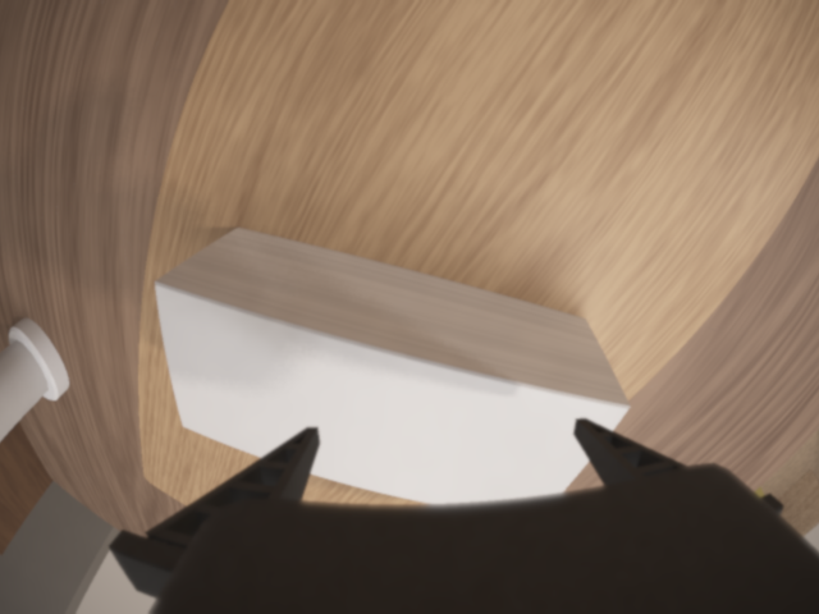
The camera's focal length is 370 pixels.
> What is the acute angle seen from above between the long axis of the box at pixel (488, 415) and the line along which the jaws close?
14 deg
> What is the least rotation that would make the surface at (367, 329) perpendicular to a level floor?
0 deg
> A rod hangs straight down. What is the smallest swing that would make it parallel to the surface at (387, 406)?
90 deg
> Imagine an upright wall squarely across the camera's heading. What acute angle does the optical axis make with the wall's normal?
61 deg
